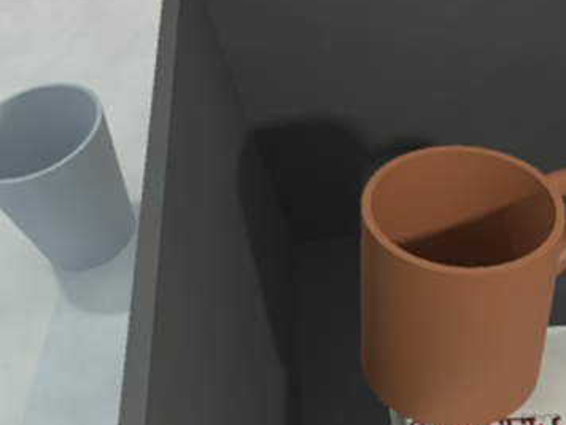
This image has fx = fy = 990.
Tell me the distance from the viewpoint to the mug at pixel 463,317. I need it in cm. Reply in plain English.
The mug at pixel 463,317 sits about 32.2 cm away.
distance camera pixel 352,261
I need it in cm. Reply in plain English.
59.3 cm from the camera.
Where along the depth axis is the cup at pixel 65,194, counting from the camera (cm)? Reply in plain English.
That's 59.1 cm.
